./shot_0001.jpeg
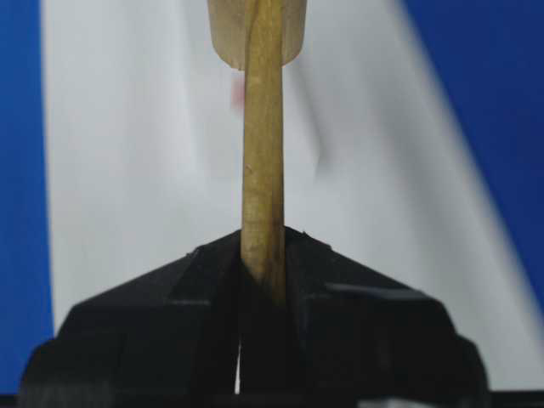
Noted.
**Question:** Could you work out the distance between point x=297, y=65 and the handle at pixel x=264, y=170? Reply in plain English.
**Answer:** roughly 24.2 cm

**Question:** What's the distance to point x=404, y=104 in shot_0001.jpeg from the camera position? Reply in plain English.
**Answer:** 35.3 cm.

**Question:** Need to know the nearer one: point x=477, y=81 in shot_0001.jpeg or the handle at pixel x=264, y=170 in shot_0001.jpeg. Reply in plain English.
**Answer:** Looks like the handle at pixel x=264, y=170 in shot_0001.jpeg.

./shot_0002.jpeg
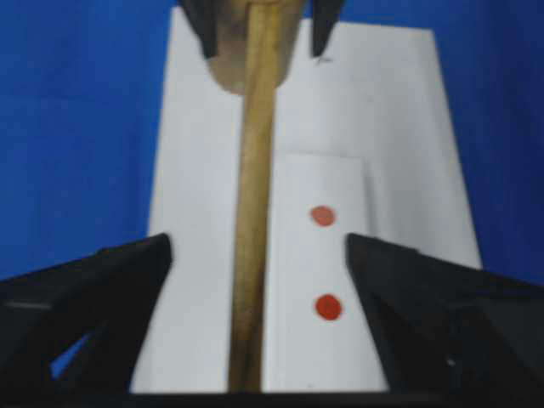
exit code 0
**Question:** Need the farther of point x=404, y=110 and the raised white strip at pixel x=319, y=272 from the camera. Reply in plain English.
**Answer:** It would be point x=404, y=110.

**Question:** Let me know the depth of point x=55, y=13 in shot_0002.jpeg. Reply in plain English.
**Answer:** It's roughly 44.7 cm from the lens.

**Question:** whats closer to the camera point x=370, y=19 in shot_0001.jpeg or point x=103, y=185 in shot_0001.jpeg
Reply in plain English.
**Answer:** Pretty sure it's point x=103, y=185 in shot_0001.jpeg.

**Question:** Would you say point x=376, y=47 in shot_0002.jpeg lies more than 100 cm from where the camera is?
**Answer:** No

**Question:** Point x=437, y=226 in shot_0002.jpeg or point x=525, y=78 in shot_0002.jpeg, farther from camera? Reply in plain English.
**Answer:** Point x=525, y=78 in shot_0002.jpeg is the farther one.

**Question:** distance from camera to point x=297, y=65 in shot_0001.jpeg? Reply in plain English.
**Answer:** About 36.0 cm.

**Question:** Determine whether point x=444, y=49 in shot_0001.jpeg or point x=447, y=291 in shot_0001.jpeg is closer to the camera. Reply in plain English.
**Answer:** It looks like point x=447, y=291 in shot_0001.jpeg is nearer.

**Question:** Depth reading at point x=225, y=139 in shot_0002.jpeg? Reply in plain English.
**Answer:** 39.2 cm.

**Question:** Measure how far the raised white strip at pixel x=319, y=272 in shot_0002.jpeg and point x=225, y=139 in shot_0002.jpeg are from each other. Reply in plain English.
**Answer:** Roughly 12.0 cm in a straight line.

